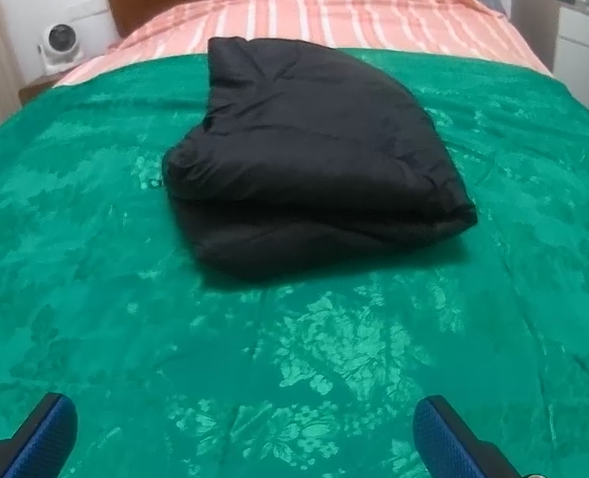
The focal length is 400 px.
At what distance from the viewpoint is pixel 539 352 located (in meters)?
0.29

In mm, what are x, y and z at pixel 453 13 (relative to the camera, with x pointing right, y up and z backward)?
(699, 970, -1434)

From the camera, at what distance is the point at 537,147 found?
58.5cm

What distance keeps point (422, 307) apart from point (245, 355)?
16.1 cm

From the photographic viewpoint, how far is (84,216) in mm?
500

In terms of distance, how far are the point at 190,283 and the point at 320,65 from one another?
0.30 meters

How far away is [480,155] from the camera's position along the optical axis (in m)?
0.55

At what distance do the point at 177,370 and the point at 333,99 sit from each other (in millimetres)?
302

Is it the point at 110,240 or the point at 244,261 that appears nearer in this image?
the point at 244,261

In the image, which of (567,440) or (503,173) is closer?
(567,440)

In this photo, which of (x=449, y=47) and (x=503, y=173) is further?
(x=449, y=47)

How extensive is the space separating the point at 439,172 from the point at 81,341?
377mm

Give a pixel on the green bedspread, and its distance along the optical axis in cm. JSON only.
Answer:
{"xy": [182, 373], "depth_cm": 30.8}

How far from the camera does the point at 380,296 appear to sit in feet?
1.18

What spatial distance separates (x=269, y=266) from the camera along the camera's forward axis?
0.37 meters

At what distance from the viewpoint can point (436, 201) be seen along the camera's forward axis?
346 mm

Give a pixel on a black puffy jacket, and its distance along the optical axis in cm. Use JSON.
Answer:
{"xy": [312, 164], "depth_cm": 33.7}

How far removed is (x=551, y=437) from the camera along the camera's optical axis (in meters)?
0.23

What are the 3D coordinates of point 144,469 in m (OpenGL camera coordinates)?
(-0.106, -0.166, -0.242)
